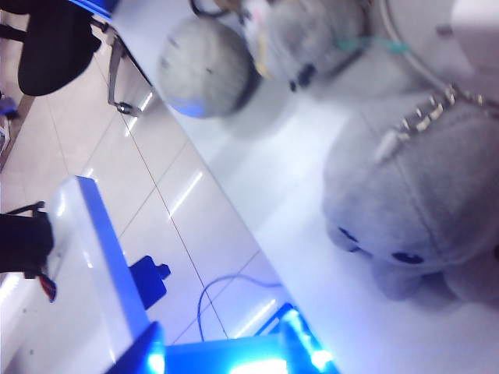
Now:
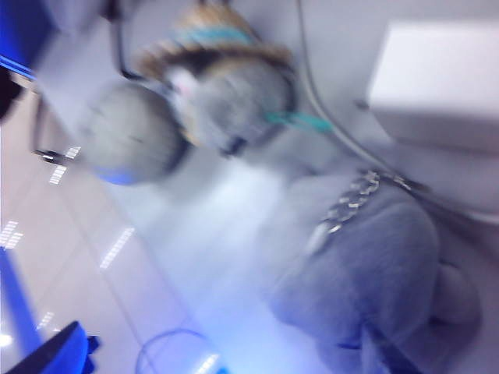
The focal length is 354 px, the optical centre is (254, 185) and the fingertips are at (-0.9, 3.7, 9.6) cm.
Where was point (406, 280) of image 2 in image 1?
[475, 190]
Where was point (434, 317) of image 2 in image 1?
[497, 247]
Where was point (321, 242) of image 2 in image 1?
[391, 147]
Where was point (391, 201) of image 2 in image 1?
[466, 116]
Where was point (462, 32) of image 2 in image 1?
out of view
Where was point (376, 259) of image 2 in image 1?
[447, 167]
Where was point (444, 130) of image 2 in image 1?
out of view
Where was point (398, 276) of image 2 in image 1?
[467, 185]
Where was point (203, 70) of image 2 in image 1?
out of view
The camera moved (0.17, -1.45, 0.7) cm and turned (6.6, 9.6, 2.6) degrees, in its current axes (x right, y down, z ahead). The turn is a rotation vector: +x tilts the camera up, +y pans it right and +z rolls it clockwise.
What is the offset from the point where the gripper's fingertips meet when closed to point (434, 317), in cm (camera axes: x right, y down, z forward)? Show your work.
Same point in image 1: (497, 247)
Lens distortion: small
Corrected for the turn = (497, 247) rotated by (-6.6, -9.6, -2.6) degrees = (426, 273)
Shift in y = 273 − 317 = -44 px
Pixels from centre = 273 − 185 = 88 px
Depth = (focal length × move down − pixels from centre × move ahead) ÷ shift = (354 × (-1.45) − 88 × 0.7) ÷ (-44) = (-513.3 − 61.6) ÷ (-44) = -574.9 ÷ (-44) = 13.1 cm
Right of the camera = (x − centre x) × depth ÷ focal length = (434 − 254) × 13.1 ÷ 354 = 6.7 cm
Down from the camera = (y − centre y) × depth ÷ focal length = (317 − 185) × 13.1 ÷ 354 = 4.9 cm
Offset = (right, down, depth) − fingertips = (6.7, 4.9, 13.1) − (-0.9, 3.7, 9.6) = (7.6, 1.2, 3.5) cm
Between the fingers? no
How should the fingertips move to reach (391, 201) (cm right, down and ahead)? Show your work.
Same point in image 1: (466, 116)
Lens distortion: small
Corrected for the turn = (466, 116) rotated by (-6.6, -9.6, -2.6) degrees = (387, 154)
Shift in y = 154 − 201 = -47 px
Pixels from centre = 154 − 185 = -31 px
Depth = (focal length × move down − pixels from centre × move ahead) ÷ shift = (354 × (-1.45) − (-31) × 0.7) ÷ (-47) = (-513.3 − (-21.7)) ÷ (-47) = -491.6 ÷ (-47) = 10.5 cm
Right of the camera = (x − centre x) × depth ÷ focal length = (391 − 254) × 10.5 ÷ 354 = 4.1 cm
Down from the camera = (y − centre y) × depth ÷ focal length = (201 − 185) × 10.5 ÷ 354 = 0.5 cm
Offset = (right, down, depth) − fingertips = (4.1, 0.5, 10.5) − (-0.9, 3.7, 9.6) = (5.0, -3.2, 0.9) cm
Between the fingers? no
